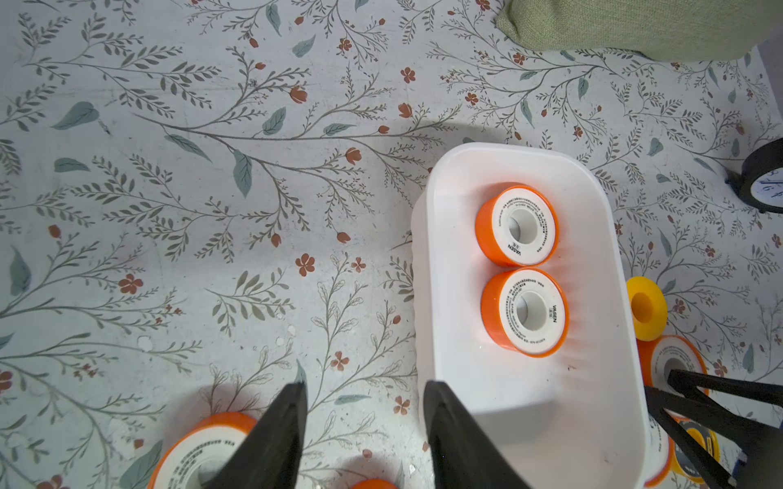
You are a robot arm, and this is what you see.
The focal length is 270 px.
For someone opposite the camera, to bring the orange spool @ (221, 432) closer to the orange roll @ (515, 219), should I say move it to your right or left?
left
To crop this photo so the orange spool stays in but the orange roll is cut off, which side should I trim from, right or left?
right
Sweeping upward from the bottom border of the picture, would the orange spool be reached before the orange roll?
yes
